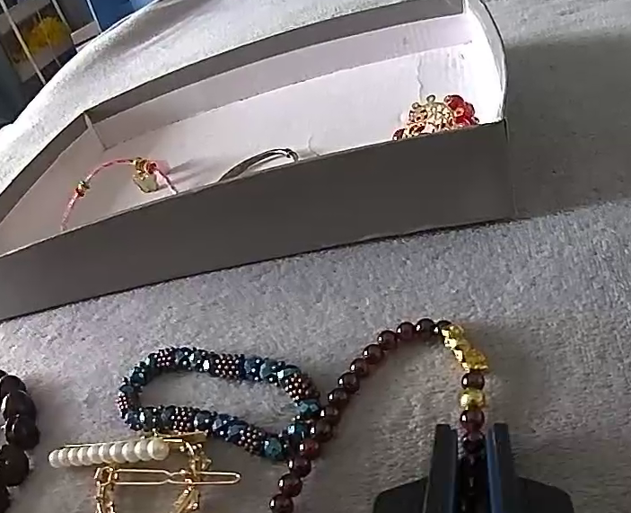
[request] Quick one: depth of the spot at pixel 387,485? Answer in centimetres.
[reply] 11.9 cm
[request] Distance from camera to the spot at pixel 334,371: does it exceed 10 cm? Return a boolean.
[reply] true
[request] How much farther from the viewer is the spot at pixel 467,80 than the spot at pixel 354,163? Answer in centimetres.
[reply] 10.0 cm
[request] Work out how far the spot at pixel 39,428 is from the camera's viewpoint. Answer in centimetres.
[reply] 18.4 cm
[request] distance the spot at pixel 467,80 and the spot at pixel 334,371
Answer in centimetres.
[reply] 18.6 cm
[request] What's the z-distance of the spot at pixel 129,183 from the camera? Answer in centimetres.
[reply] 32.6 cm
